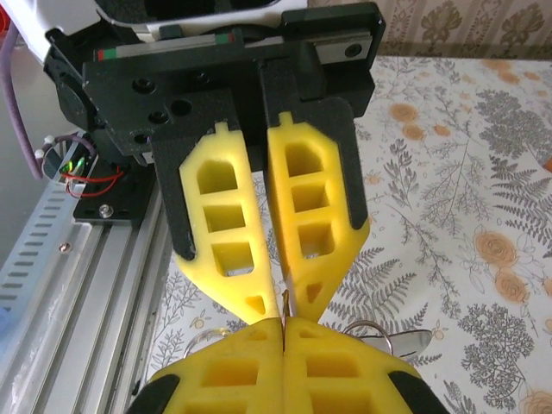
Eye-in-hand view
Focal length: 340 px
Query: how much sideways and how much vertical for the gripper to target the silver key seen at (x=423, y=341)
[cm]
Result: right 11.6, then down 14.0
Query: In gripper-forward terms, how far away is the silver key seen at (x=423, y=341) from the tips (cm)? Digits only.
Result: 12.7
